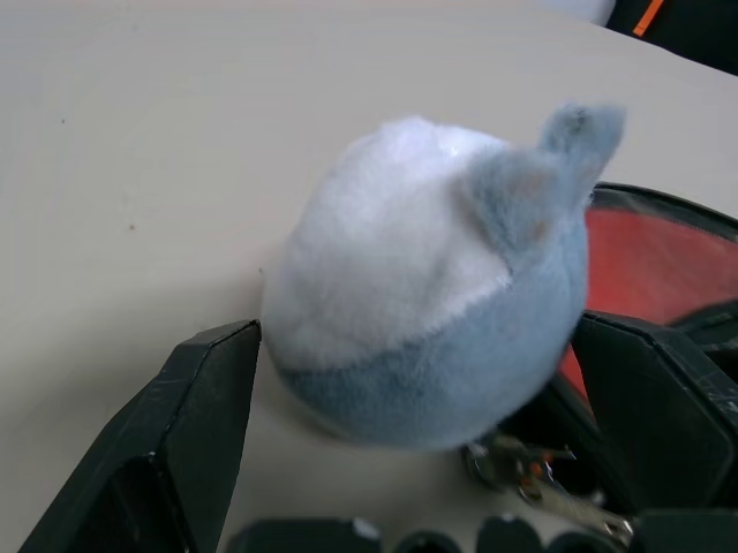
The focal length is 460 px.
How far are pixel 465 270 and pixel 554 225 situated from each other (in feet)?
0.052

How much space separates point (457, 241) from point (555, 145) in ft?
0.064

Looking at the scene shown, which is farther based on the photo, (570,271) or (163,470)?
(570,271)

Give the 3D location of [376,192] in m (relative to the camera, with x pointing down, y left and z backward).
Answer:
(-0.016, -0.001, -0.083)

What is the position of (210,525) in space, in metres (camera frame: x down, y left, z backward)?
(0.039, 0.025, -0.071)

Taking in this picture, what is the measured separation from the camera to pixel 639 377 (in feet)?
0.251

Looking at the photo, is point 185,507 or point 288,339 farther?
point 288,339

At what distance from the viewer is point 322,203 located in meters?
0.091

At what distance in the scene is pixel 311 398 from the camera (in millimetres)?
86

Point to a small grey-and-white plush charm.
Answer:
(431,317)

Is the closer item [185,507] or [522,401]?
[185,507]

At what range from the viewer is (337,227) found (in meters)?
0.084

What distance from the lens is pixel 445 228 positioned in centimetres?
7.2

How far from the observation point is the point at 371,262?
76 millimetres

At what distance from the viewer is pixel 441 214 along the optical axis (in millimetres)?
74

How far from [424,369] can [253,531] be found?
0.109ft

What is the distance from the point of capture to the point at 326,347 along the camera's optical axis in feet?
0.269
